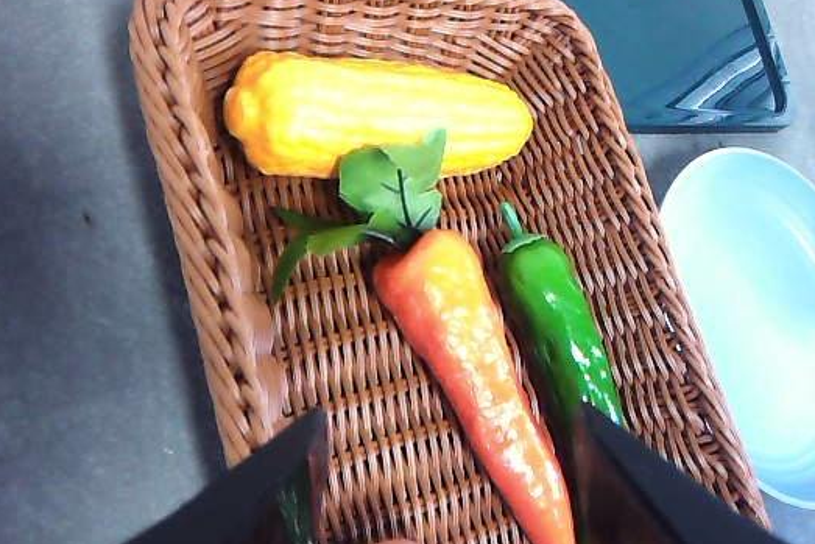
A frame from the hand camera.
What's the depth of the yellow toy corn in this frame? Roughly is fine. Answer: 24 cm
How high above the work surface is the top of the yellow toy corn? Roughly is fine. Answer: 6 cm
